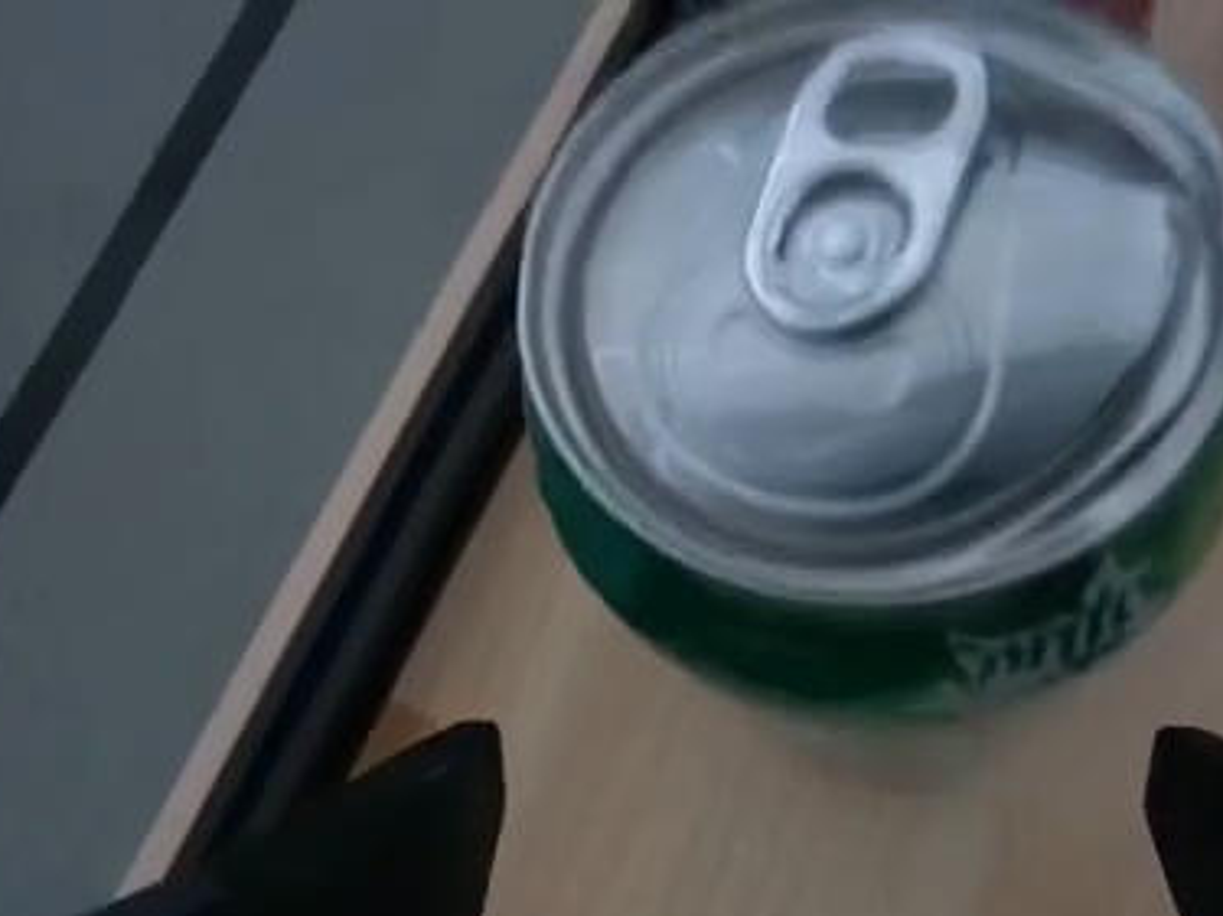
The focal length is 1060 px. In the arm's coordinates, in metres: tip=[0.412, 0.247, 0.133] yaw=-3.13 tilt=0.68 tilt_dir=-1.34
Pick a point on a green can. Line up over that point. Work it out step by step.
Green can: at (882, 360)
Spot straight below the gripper: (838, 780)
Offset right in the image: about 0.008 m
Offset up in the image: about 0.022 m
Image right, in the arm's axes = (cos(yaw), sin(yaw)) = (cos(-3.13), sin(-3.13)) = (-1.000, -0.012)
Image up, in the arm's axes = (-sin(yaw), cos(yaw)) = (0.012, -1.000)
Move = offset right * image right + offset up * image up = 0.008 * (-1.000, -0.012) + 0.022 * (0.012, -1.000) = (-0.008, -0.022) m
Target = tip + move = (0.412, 0.247) + (-0.008, -0.022) = (0.404, 0.225) m
Distance to move = sqrt((-0.008)^2 + (-0.022)^2) = 0.023 m
Already lined up (within 0.02 m)? 0.023 >= 0.02, so no
